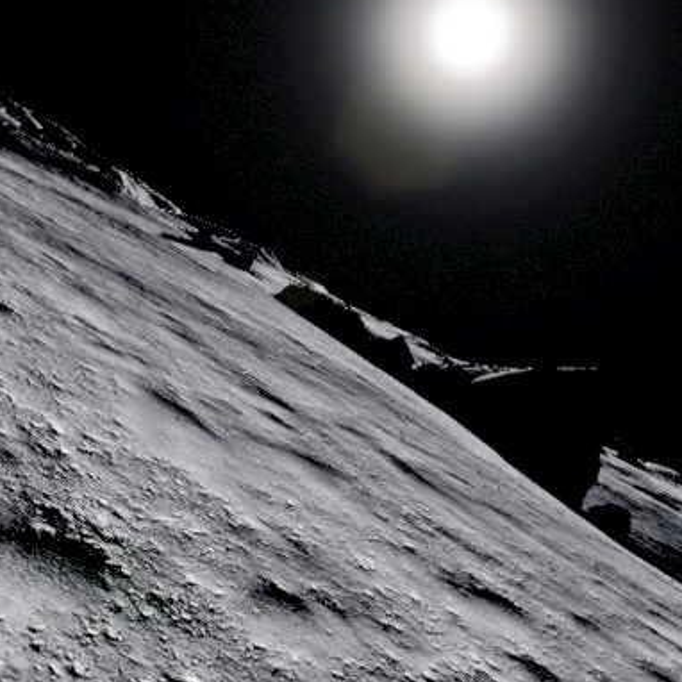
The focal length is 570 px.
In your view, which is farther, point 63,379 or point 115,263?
point 115,263

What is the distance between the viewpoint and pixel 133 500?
344 cm

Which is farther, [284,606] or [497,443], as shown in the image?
[497,443]

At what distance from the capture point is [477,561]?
6.14 m

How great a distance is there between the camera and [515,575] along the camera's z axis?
6.36 m

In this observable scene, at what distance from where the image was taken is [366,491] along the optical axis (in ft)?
21.1

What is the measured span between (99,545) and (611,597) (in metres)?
7.08

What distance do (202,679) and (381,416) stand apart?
398 inches

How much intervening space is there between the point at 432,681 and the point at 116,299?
26.4 ft

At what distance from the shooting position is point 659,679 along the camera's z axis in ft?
18.6

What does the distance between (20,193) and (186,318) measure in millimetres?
11384

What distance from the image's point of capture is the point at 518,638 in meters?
4.78

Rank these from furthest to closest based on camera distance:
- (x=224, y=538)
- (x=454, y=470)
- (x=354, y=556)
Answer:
(x=454, y=470) → (x=354, y=556) → (x=224, y=538)

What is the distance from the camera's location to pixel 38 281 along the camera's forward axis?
770 centimetres

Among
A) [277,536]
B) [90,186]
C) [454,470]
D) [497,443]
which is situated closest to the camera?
[277,536]

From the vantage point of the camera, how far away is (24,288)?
6.91 meters

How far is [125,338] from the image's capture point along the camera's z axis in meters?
7.28

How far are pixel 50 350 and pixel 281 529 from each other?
2887 mm

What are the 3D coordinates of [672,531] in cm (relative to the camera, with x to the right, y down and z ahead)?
(3250, 1926, 6247)

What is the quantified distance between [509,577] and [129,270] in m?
11.3

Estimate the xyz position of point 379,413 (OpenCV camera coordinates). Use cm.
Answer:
(75, 161, 1278)

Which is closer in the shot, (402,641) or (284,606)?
(284,606)

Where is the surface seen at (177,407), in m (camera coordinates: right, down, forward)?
(-1.71, 0.70, 5.69)
